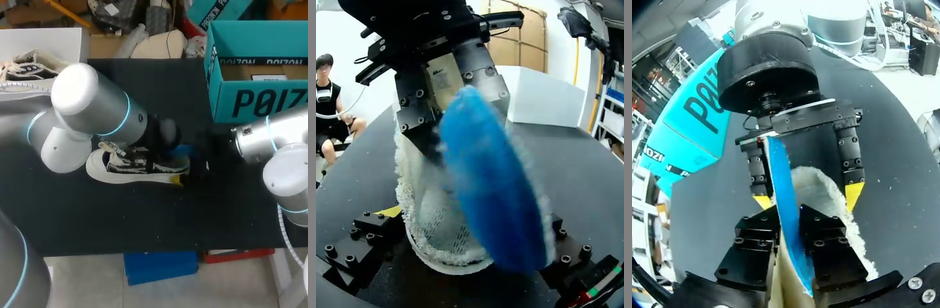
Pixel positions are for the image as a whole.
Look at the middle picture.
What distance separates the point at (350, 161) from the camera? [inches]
6.5 in

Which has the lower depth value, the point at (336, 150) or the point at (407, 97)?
the point at (407, 97)

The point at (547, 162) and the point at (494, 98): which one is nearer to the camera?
the point at (494, 98)

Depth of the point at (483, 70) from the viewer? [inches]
2.7 in

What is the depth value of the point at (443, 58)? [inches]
3.4 in

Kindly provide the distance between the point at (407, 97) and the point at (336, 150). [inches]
93.1 in

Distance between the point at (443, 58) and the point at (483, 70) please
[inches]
1.6 in

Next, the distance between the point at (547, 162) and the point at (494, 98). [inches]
7.2 in

